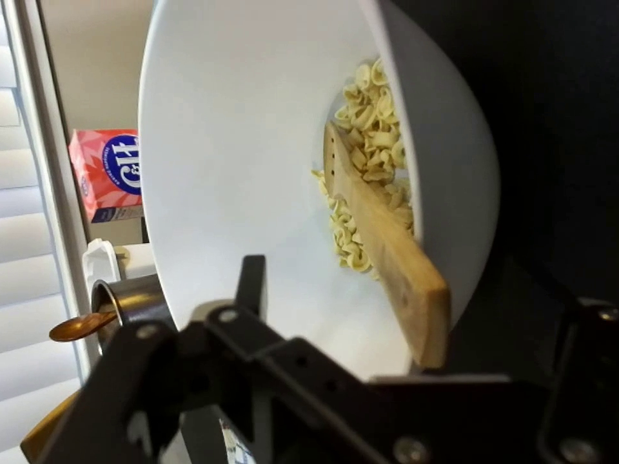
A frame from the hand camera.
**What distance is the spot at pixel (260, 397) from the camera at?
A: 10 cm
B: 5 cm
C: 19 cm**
A

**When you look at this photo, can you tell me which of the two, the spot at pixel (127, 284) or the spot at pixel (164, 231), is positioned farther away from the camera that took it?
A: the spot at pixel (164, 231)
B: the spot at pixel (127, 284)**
B

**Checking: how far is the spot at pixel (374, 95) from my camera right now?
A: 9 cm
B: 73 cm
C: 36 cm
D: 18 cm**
C

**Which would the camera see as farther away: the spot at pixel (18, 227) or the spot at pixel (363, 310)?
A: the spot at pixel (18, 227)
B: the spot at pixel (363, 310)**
A

